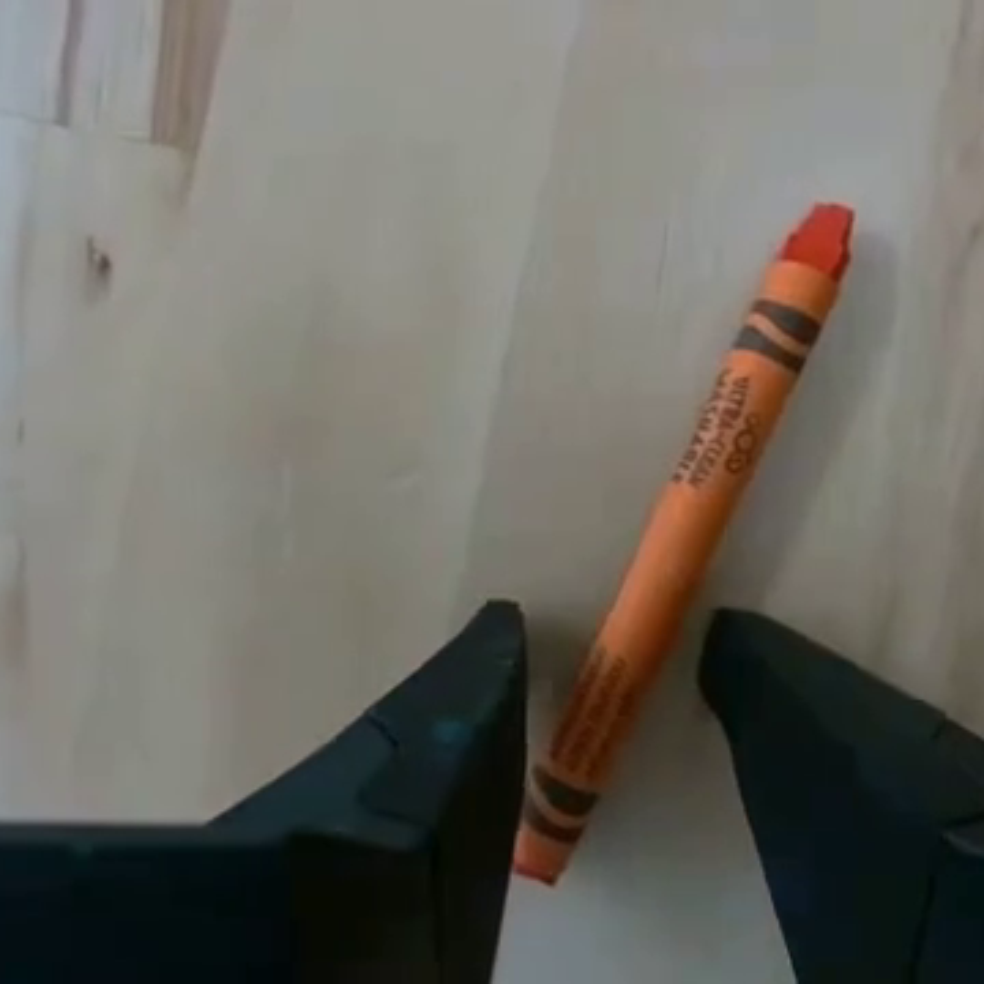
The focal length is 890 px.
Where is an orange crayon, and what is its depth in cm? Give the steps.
Pixel: (799, 291)
Edge pixels: (522, 874), (837, 206)
Size in pixels = √((837 − 522)² + (874 − 206)²) = 739 px
Actual size ≈ 7.6 cm
Depth = focal length × actual size / size in pixels = 890 × 7.6 / 739 = 9.2 cm
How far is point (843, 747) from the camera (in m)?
0.072
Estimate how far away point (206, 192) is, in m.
0.092
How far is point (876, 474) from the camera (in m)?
0.093
